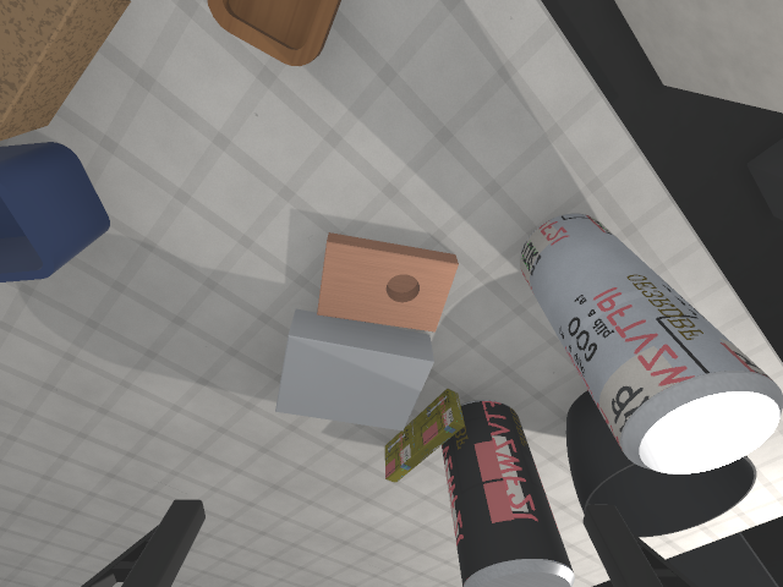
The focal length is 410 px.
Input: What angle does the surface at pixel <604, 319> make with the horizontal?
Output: approx. 90°
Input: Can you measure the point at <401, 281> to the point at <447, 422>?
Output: approx. 11.2 cm
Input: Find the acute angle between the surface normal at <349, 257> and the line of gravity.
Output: approx. 0°
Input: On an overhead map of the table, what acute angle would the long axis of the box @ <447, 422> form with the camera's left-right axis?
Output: approx. 55°
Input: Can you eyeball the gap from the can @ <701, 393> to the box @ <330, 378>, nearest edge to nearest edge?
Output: approx. 7.4 cm
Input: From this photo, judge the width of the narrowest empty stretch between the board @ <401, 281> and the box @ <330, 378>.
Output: approx. 0.7 cm
